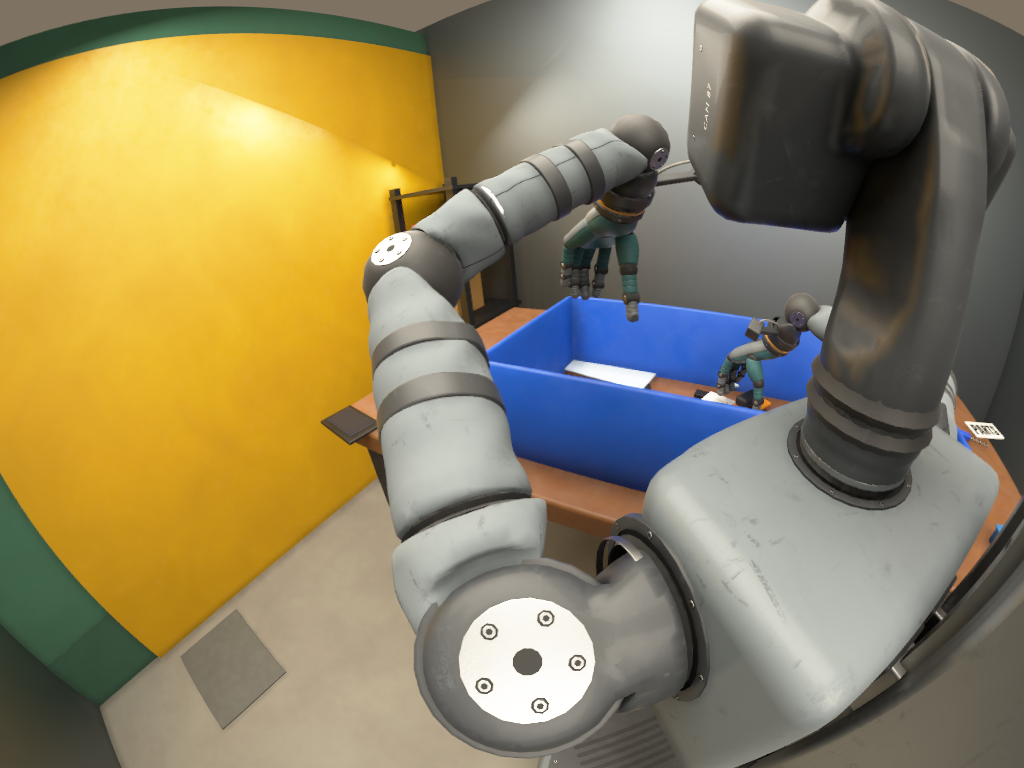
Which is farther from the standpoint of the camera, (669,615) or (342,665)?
(342,665)

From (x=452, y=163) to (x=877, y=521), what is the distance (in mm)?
2099

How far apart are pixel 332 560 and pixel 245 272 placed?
115.7 centimetres

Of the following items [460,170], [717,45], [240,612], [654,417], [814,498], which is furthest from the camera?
[460,170]

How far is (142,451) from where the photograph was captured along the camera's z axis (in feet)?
2.785

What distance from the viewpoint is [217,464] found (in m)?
1.108

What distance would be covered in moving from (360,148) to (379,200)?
258 mm

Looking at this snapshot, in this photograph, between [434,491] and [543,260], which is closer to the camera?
[434,491]

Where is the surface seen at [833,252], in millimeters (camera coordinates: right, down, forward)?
(1227, -502, 1077)

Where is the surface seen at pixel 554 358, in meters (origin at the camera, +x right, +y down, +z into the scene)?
(0.097, -0.058, 0.886)

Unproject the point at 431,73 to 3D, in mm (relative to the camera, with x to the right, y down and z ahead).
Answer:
(-418, -1613, 1553)

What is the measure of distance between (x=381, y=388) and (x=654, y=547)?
6.62 inches

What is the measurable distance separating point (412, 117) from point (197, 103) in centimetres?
104.7

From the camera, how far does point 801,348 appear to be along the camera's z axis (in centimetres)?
66.3

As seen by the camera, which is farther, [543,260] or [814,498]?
[543,260]

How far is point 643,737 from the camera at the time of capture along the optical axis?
57.7cm

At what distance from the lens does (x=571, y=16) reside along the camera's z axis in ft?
3.687

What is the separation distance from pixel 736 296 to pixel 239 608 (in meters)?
2.377

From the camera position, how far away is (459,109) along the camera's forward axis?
1.601 meters

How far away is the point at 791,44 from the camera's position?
0.068 m

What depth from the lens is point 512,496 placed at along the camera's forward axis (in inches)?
7.19

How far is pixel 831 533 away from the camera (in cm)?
11.5

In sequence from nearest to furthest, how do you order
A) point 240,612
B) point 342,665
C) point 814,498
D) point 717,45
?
point 717,45 → point 814,498 → point 342,665 → point 240,612
